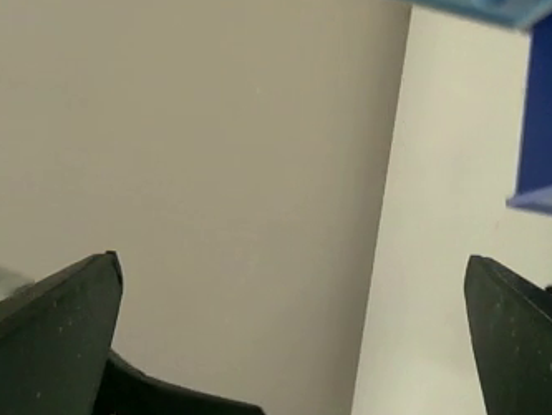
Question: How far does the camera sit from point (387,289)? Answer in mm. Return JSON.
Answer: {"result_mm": 708}

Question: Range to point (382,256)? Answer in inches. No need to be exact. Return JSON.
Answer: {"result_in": 29}

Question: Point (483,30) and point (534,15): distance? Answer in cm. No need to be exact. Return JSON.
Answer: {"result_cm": 28}

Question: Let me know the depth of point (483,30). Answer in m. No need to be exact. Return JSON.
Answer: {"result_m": 0.58}

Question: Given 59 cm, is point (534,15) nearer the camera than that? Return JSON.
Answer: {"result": true}

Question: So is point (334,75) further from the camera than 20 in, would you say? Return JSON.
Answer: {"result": true}

